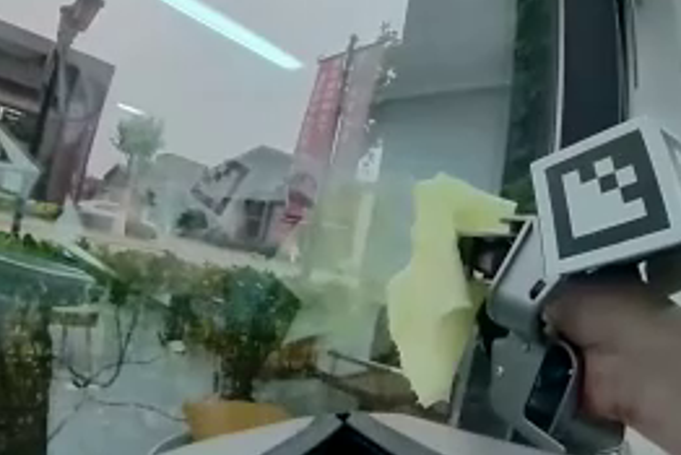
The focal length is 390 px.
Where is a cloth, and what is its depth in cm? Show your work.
Location: (435, 279)
Opposite edges: (403, 374), (471, 185)
Span in pixels = sqrt((471 - 403)^2 + (374 - 185)^2) = 201 px
True span ≈ 15.5 cm
Distance = focal length * true span / span in pixels = 390 * 15.5 / 201 = 30.1 cm
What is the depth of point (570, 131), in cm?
71.7
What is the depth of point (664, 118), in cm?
129.8
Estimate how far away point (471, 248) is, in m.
0.25
